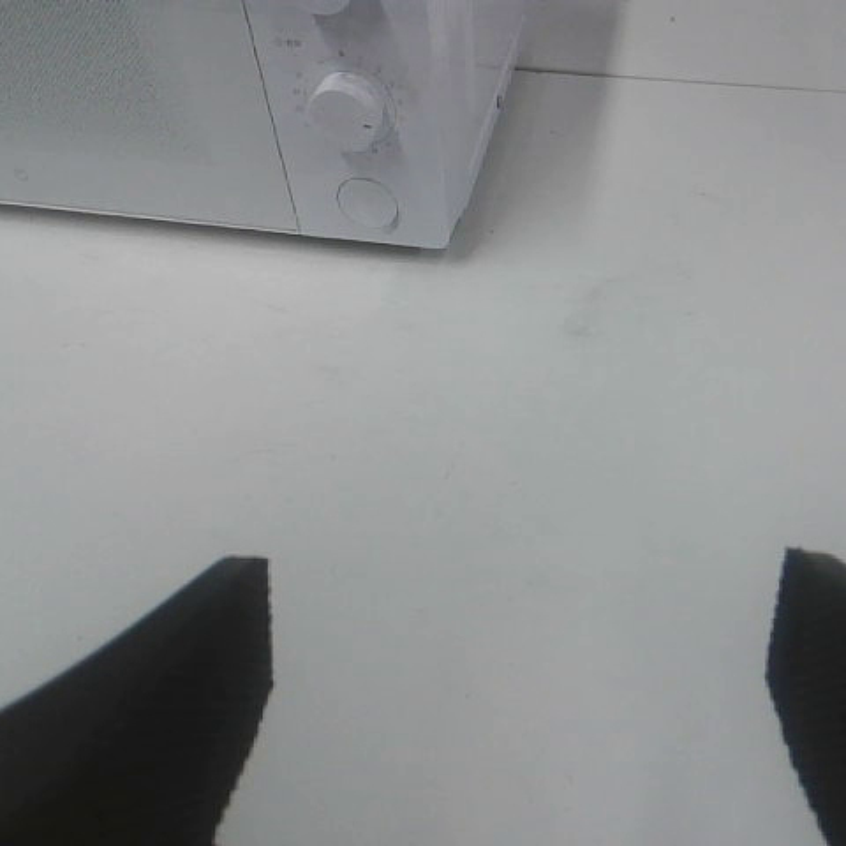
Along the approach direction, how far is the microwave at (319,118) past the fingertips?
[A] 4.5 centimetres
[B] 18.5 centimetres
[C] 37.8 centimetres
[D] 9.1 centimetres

[C]

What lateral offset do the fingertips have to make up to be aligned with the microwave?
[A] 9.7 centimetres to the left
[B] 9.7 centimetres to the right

[A]

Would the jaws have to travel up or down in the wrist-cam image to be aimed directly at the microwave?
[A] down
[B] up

[B]

